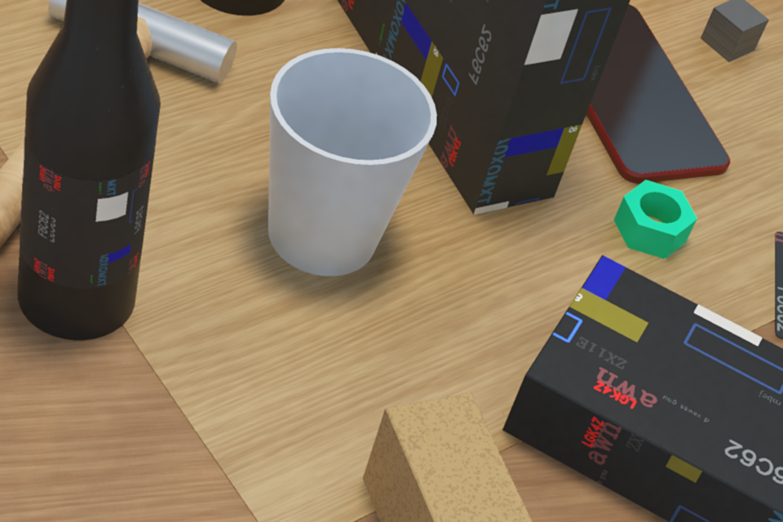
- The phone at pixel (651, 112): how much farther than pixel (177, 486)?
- Around 24.1 cm deeper.
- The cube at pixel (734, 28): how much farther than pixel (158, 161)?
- Around 15.0 cm deeper.
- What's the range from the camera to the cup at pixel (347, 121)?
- About 89.0 cm from the camera.
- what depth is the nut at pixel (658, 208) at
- The nut at pixel (658, 208) sits about 96.3 cm away.
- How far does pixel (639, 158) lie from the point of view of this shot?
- Roughly 99.0 cm.
